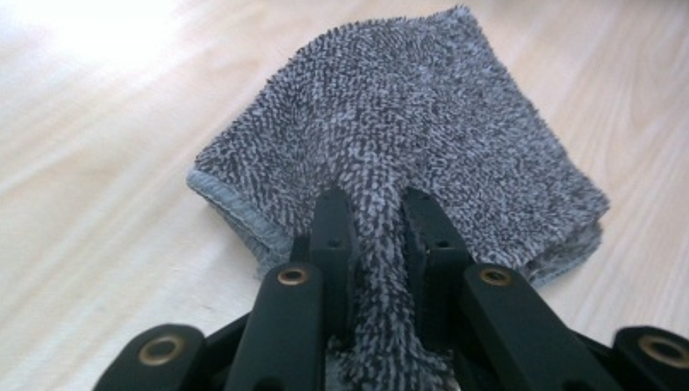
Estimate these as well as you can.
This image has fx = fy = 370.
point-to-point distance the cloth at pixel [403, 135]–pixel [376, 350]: 6.6 centimetres
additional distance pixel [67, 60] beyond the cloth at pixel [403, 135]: 5.2 centimetres
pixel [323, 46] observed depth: 14.0 centimetres
